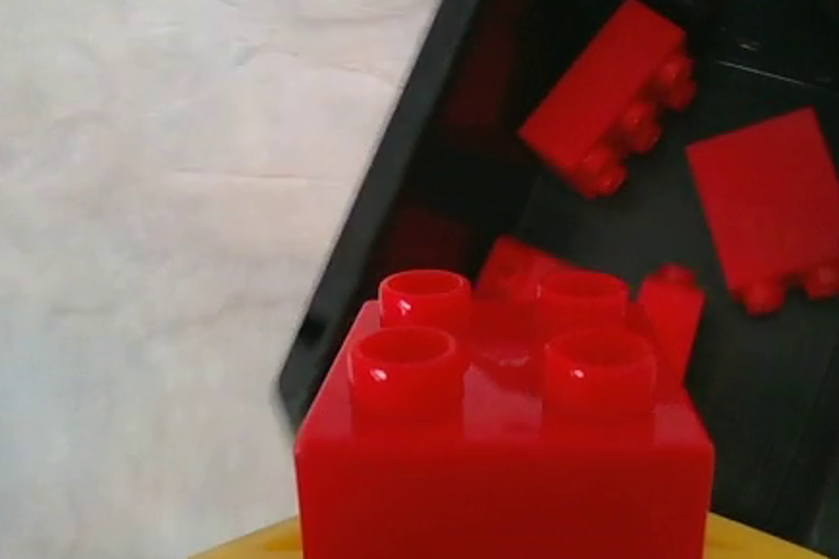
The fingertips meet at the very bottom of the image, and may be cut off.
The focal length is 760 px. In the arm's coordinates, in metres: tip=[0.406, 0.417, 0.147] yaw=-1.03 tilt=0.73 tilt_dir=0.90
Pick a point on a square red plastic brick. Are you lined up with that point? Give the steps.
Square red plastic brick: at (506, 509)
Where the gripper would land if it went straight down: (639, 478)
Offset right in the picture: about 0.013 m (measured parallel to the ground, though from here the point appears left of the landing spot)
Offset up in the picture: about 0.008 m (measured parallel to the ground, though from here the point appears below the landing spot)
Picture right, in the arm's axes = (cos(yaw), sin(yaw)) = (cos(-1.03), sin(-1.03)) = (0.515, -0.857)
Picture up, in the arm's axes = (-sin(yaw), cos(yaw)) = (0.857, 0.515)
Move = offset right * picture right + offset up * picture up = 0.013 * (0.515, -0.857) + 0.008 * (0.857, 0.515) = (0.014, -0.007) m
Goal = tip + move = (0.406, 0.417) + (0.014, -0.007) = (0.420, 0.410) m
Distance to move = sqrt(0.014^2 + (-0.007)^2) = 0.016 m
Lined up (within 0.02 m)? 0.016 < 0.02, so yes
